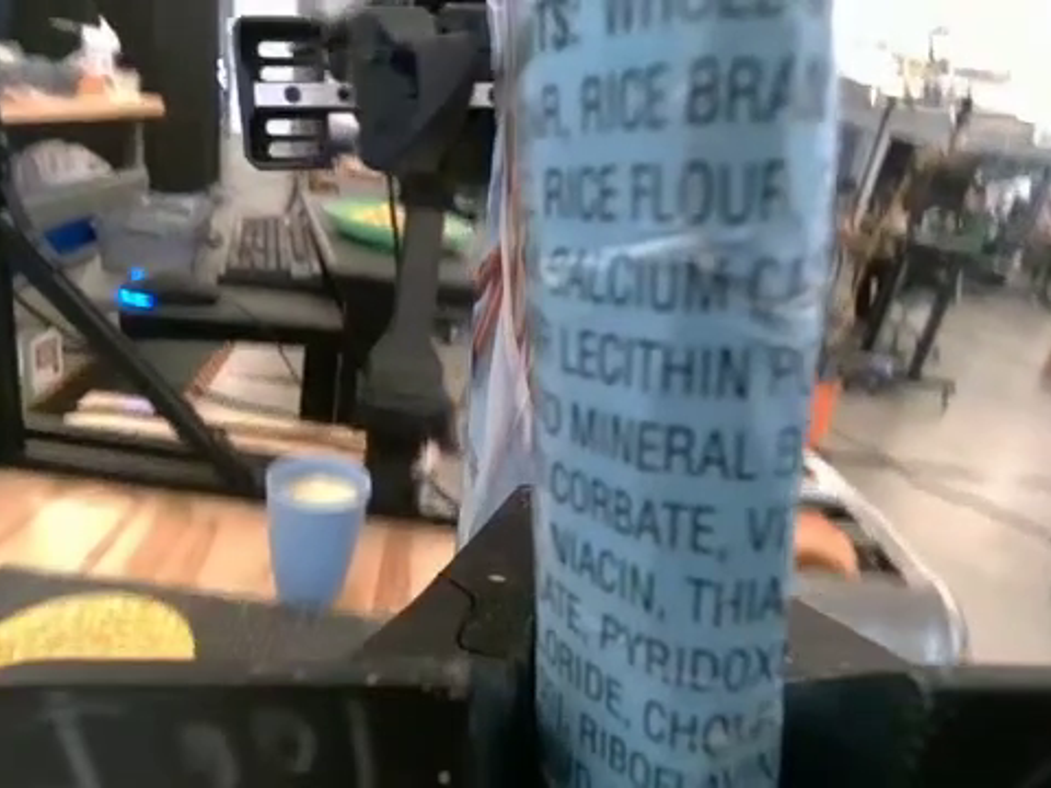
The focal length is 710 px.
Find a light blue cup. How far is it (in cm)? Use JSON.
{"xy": [316, 528], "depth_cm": 53.4}
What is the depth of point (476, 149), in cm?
28.4
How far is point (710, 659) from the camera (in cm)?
5.6
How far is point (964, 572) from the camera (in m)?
2.762
